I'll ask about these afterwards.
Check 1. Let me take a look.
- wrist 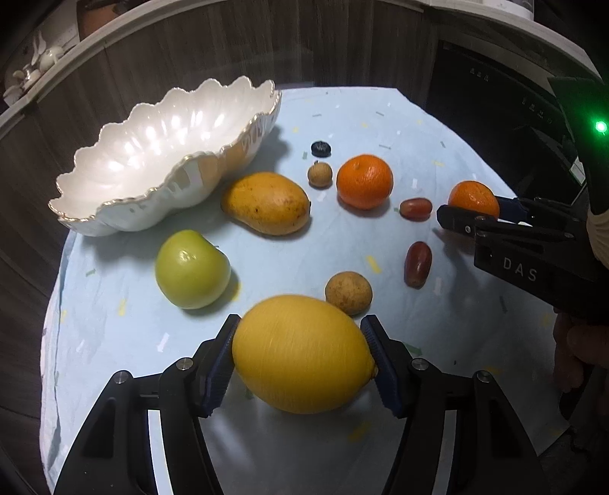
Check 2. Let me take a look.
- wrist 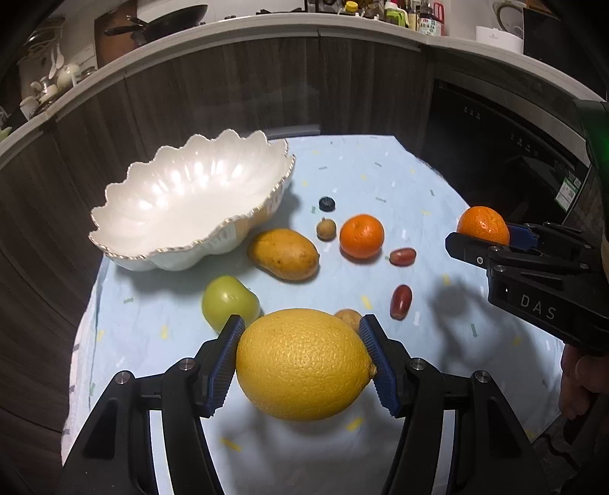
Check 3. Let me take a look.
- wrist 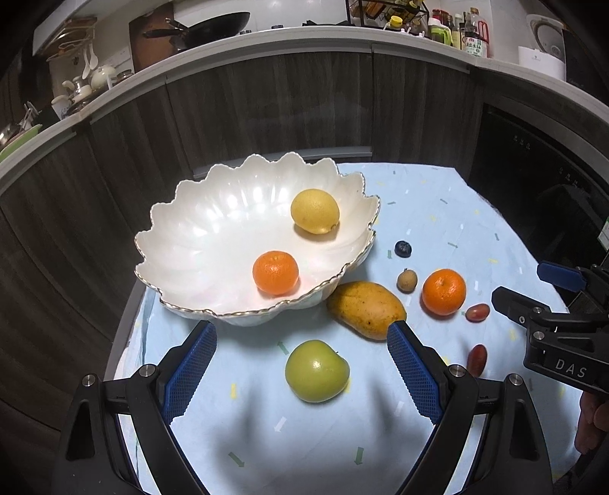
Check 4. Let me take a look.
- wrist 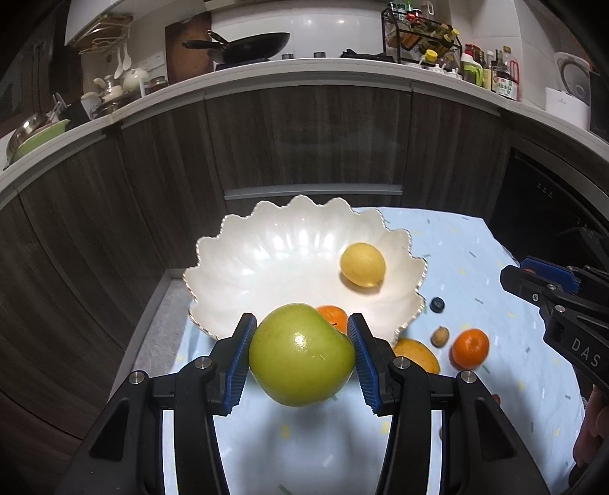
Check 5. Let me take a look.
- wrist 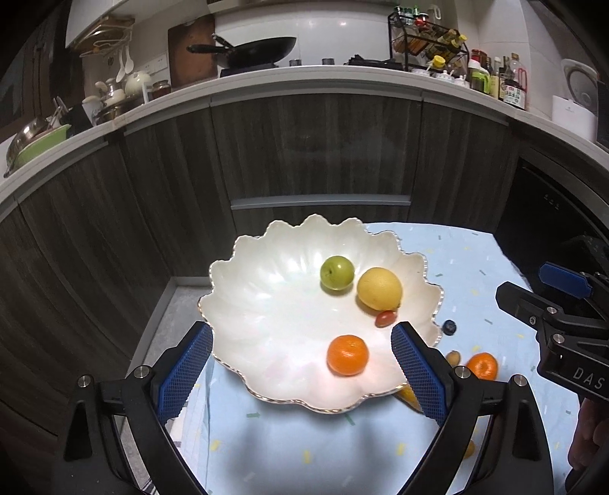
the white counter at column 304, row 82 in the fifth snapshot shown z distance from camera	474 mm
